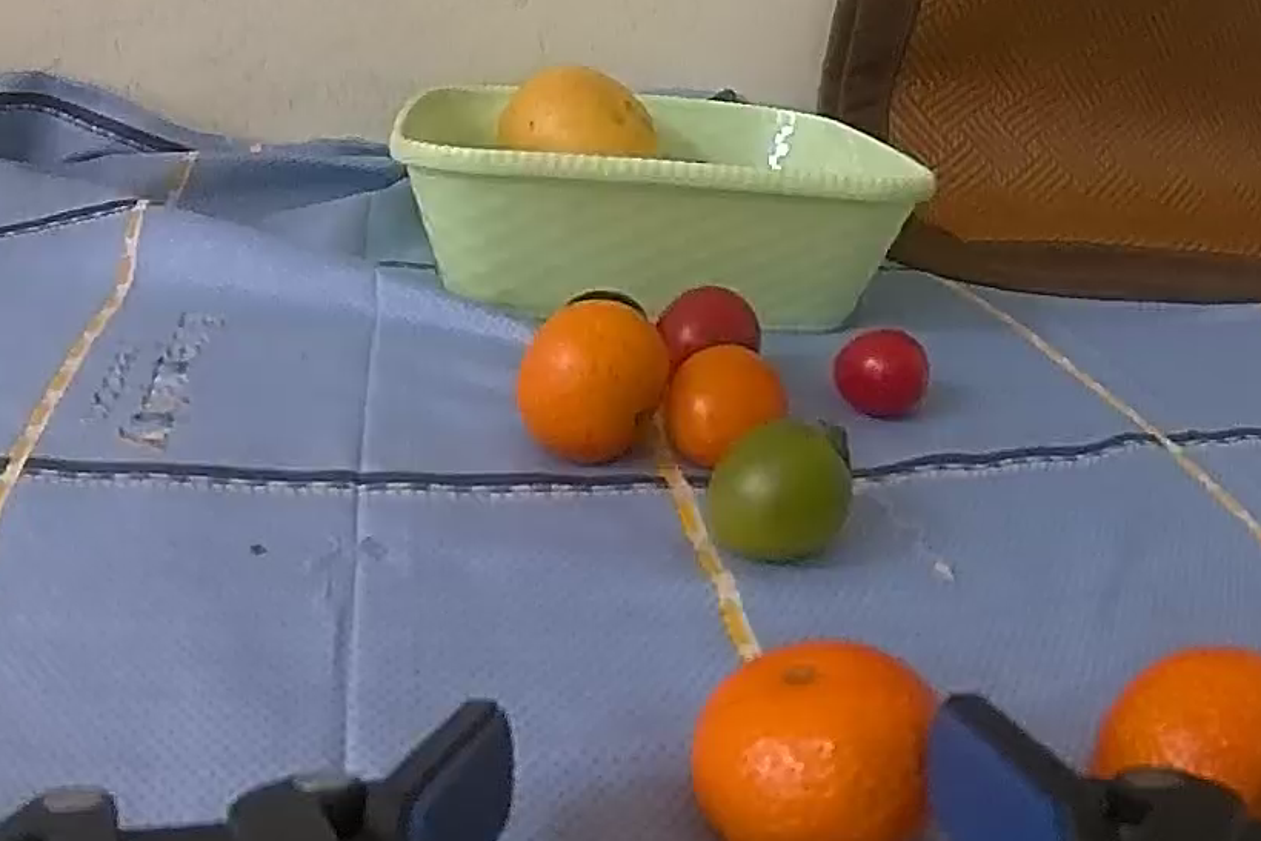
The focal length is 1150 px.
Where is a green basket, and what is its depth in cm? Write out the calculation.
Pixel: (662, 242)
Edges: (415, 192), (900, 224)
Apparent span = √((900 - 415)² + (224 - 192)²) = 486 px
Physical span ≈ 15.0 cm
Depth = focal length × physical span / apparent span = 1150 × 15.0 / 486 = 35.5 cm
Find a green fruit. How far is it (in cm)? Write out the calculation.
Pixel: (780, 491)
Edges: (778, 418), (778, 565)
Apparent span = 565 - 418 = 147 px
Physical span ≈ 3.1 cm
Depth = focal length × physical span / apparent span = 1150 × 3.1 / 147 = 24.3 cm
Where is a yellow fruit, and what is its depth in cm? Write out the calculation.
Pixel: (577, 114)
Edges: (504, 108), (651, 114)
Apparent span = √((651 - 504)² + (114 - 108)²) = 147 px
Physical span ≈ 5.7 cm
Depth = focal length × physical span / apparent span = 1150 × 5.7 / 147 = 44.6 cm
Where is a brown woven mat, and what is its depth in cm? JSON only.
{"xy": [1123, 3], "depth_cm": 54.9}
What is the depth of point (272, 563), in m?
0.219
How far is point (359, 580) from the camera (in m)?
0.220
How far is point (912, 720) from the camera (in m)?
0.167
